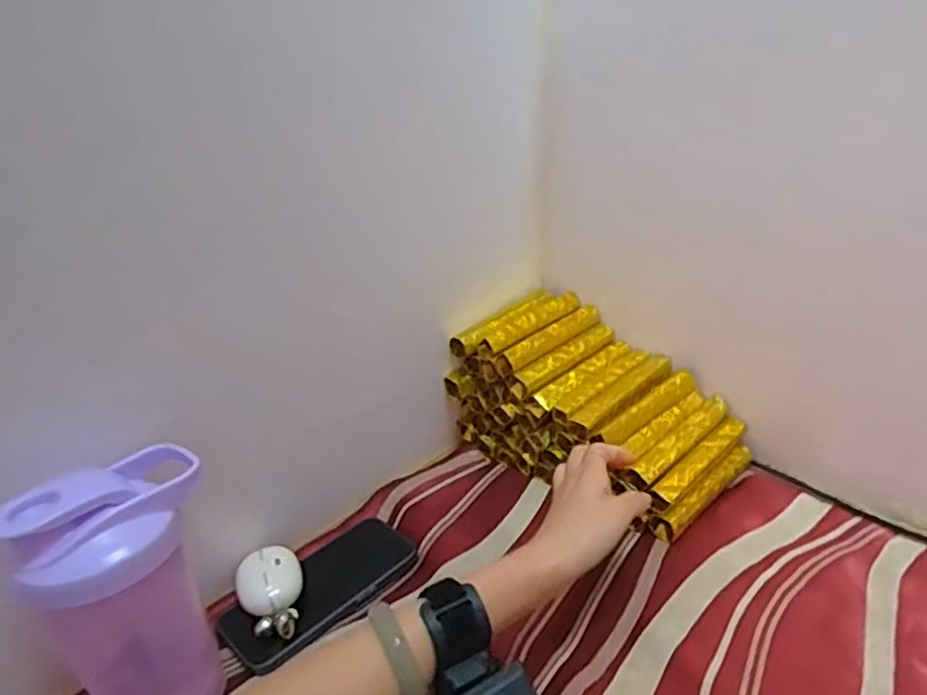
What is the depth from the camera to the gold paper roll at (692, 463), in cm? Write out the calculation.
Edge pixels: (652, 507), (742, 422)
True size across the view ≈ 11.0 cm
Size in the image = √((742 - 652)² + (507 - 422)²) = 124 px
Focal length ≈ 660 px
Depth = focal length × true size / size in the image = 660 × 11.0 / 124 = 58.5 cm
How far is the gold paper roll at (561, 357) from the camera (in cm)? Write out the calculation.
Edge pixels: (511, 394), (610, 328)
True size across the view ≈ 11.7 cm
Size in the image = √((610 - 511)² + (394 - 328)²) = 119 px
Depth = focal length × true size / size in the image = 660 × 11.7 / 119 = 64.9 cm
